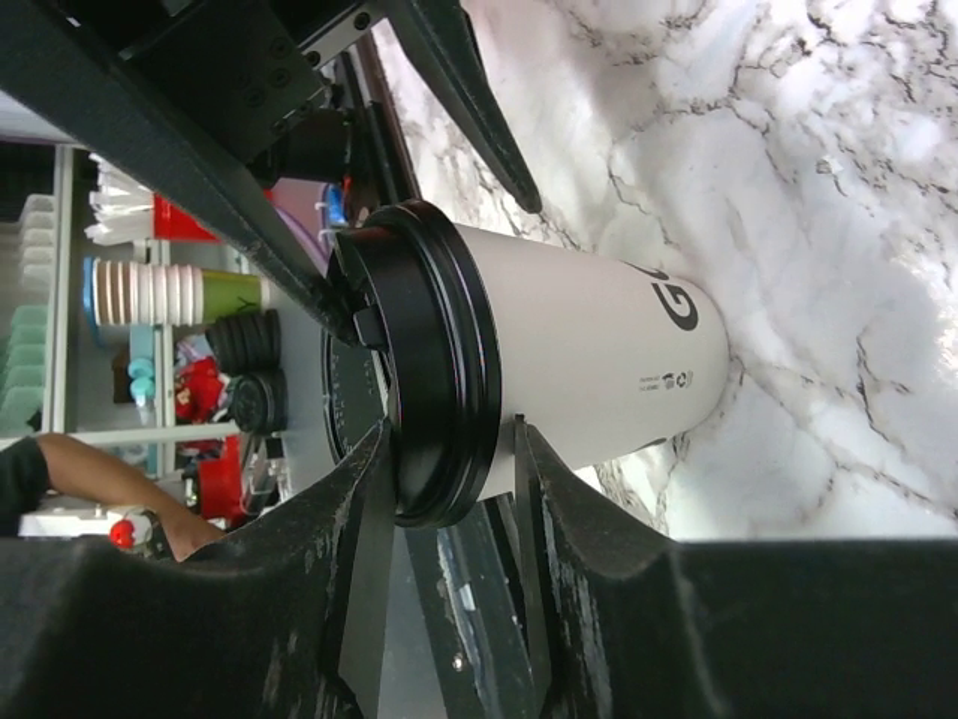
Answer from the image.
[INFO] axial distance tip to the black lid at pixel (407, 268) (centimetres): 2.6
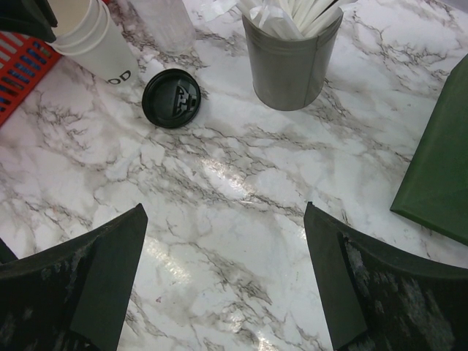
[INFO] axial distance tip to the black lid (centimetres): 30.2
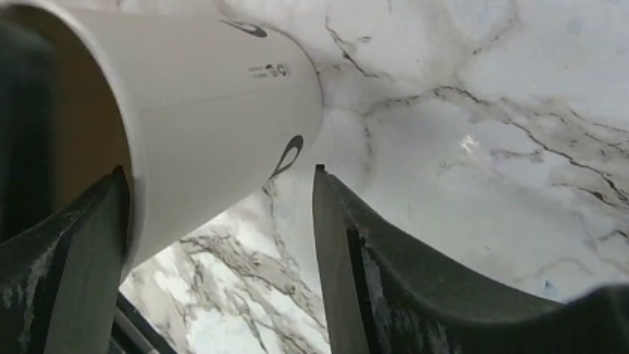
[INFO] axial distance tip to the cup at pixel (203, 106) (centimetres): 2.6
